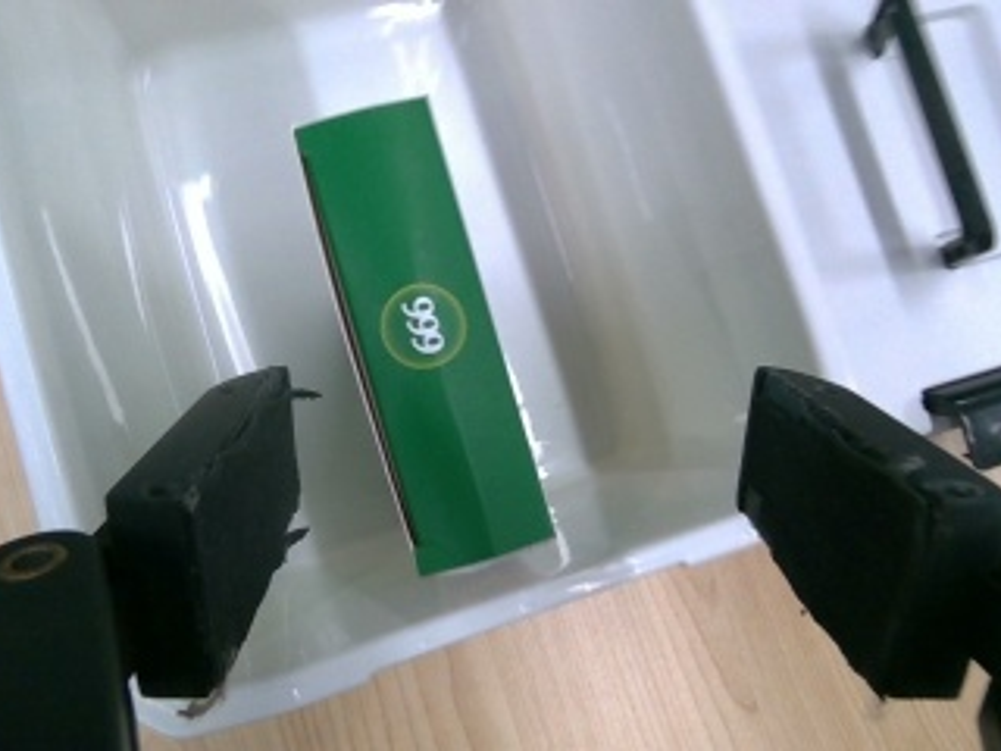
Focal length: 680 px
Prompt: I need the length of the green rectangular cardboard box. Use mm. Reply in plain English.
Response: I make the green rectangular cardboard box about 95 mm.

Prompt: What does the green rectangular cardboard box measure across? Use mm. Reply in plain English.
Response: I'd estimate 28 mm.

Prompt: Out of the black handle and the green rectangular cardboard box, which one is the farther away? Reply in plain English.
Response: The black handle is more distant.

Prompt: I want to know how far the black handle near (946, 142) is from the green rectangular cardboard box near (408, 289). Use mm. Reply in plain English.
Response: ~222 mm

